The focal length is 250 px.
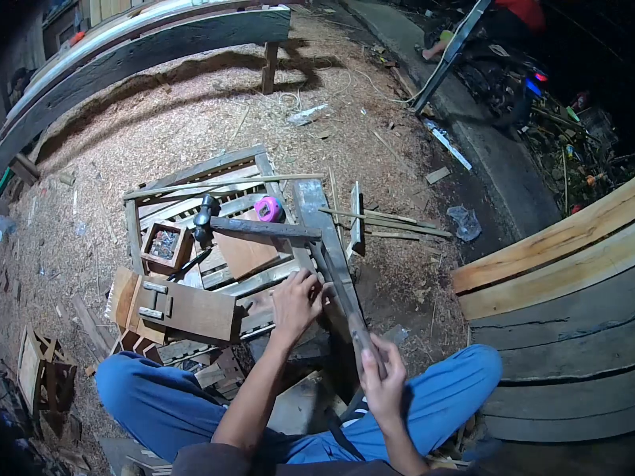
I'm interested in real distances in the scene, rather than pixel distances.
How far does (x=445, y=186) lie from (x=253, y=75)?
1.305 metres

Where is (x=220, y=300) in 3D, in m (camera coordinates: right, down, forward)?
(-0.187, 0.117, 0.434)

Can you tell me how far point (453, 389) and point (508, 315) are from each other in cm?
64.1

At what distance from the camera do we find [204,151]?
3.325 ft

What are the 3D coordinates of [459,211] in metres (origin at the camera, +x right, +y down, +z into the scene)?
(0.786, -0.156, 1.197)

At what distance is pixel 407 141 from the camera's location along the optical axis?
4.175 ft

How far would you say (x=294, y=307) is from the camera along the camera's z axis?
0.437 m

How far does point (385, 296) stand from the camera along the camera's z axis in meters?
0.934

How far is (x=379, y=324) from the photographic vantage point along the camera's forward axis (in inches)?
35.76

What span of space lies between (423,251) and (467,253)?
1.051 ft

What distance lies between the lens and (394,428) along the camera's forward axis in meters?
0.268

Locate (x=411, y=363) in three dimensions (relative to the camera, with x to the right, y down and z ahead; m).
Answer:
(0.378, 0.511, 0.849)

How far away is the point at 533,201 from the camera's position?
131.9 centimetres

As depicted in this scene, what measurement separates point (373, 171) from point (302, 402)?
101.1cm

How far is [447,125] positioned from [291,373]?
74.65 inches

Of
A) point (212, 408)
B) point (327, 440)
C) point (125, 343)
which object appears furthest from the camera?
point (125, 343)

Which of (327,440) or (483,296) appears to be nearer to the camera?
(327,440)

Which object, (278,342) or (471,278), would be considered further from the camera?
(471,278)

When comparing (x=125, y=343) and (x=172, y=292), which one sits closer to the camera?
(x=172, y=292)

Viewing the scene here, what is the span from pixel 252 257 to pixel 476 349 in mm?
509

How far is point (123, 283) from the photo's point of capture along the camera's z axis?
40.9cm

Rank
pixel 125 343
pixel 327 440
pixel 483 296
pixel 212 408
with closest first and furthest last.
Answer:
1. pixel 212 408
2. pixel 327 440
3. pixel 125 343
4. pixel 483 296

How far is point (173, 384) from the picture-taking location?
26.0 centimetres
